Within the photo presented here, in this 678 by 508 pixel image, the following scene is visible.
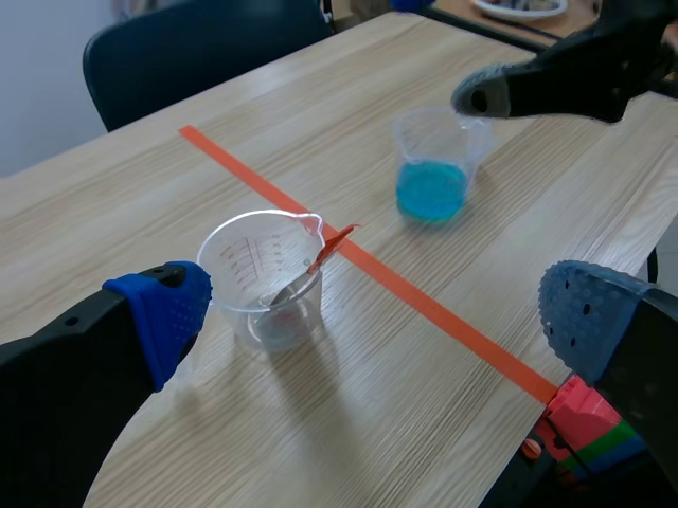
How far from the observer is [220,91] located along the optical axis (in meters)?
0.634

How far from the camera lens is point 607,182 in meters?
0.479

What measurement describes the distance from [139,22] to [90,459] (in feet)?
2.377

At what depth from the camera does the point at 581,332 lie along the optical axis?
9.4 cm

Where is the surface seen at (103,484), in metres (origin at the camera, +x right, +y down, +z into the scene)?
(-0.166, 0.154, 0.287)

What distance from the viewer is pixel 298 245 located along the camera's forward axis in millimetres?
344

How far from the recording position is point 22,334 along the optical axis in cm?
36.3

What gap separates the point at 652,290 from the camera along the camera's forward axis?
8.0cm

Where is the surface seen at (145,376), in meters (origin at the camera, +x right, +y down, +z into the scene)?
(-0.043, 0.025, 0.092)

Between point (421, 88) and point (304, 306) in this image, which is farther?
point (421, 88)

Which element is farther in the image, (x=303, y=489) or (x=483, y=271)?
(x=483, y=271)

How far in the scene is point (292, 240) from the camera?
34.4 cm

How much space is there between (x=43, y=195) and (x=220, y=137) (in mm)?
219

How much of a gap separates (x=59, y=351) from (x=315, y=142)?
0.505 metres

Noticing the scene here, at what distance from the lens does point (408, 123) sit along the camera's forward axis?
1.402 ft

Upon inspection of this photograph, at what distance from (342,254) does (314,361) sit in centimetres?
11.7

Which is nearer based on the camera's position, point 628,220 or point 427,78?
point 628,220
